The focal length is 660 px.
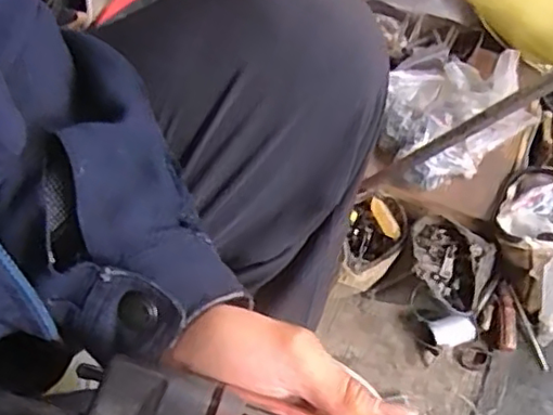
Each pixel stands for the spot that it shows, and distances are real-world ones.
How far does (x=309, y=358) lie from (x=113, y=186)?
0.12 meters

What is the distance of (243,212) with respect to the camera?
0.39m

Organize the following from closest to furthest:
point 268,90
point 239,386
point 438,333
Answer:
point 239,386
point 268,90
point 438,333

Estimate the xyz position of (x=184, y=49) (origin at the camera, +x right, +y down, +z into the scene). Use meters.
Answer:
(-0.050, -0.086, 0.360)

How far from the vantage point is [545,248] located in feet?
2.15

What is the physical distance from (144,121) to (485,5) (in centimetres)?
53.6

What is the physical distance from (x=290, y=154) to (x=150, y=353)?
0.13 m

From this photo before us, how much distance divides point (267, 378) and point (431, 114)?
0.47 meters

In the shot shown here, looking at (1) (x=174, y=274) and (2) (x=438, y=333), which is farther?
(2) (x=438, y=333)

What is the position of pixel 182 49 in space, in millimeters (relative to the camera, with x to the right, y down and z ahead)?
(-51, -86, 360)

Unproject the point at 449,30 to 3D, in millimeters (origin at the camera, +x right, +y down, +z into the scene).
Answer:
(197, -201, 749)

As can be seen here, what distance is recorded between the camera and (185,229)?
13.07 inches

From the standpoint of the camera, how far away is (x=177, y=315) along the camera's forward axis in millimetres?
304

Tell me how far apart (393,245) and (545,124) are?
227 mm

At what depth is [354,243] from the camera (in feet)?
2.31

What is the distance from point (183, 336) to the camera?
1.004ft

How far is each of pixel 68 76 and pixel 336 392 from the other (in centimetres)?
21.0

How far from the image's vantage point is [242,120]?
0.36 meters

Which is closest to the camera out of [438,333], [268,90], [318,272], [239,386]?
[239,386]

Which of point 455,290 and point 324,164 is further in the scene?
point 455,290

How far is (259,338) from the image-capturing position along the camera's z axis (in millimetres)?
300

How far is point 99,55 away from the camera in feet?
1.15
